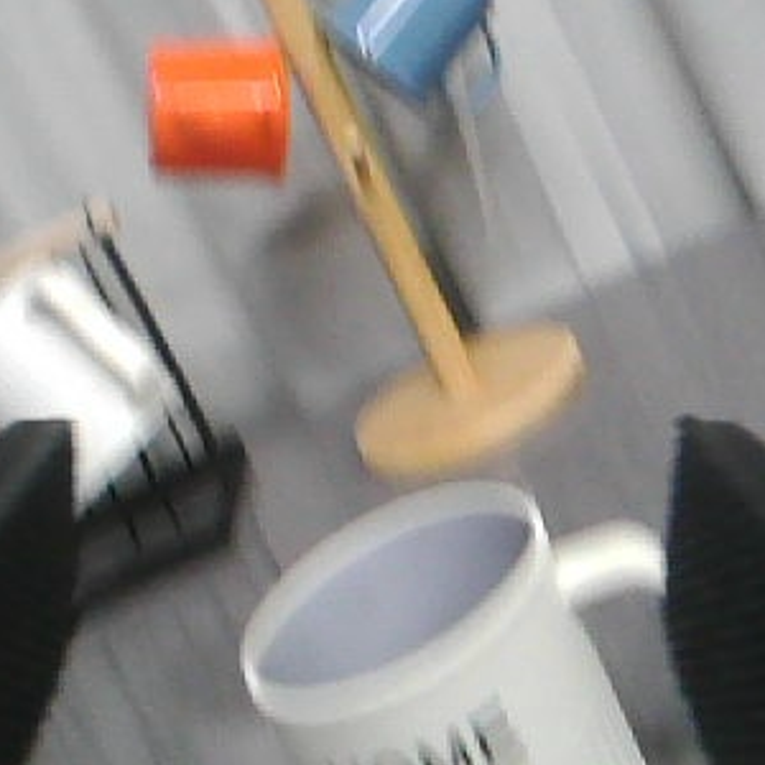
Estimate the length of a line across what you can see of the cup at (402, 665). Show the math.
Real span ≈ 8.8 cm
Endpoints: (243, 665), (600, 665)
Span in the image = 600 − 243 = 357 px
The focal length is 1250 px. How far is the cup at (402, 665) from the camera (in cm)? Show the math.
Depth = focal length × real span / span in the image = 1250 × 8.8 / 357 = 30.8 cm
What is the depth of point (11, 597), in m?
0.10
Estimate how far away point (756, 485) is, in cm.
9.8
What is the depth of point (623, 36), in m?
0.74
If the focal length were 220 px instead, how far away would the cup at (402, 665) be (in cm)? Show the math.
Depth = focal length × real span / span in the image = 220 × 8.8 / 357 = 5.4 cm
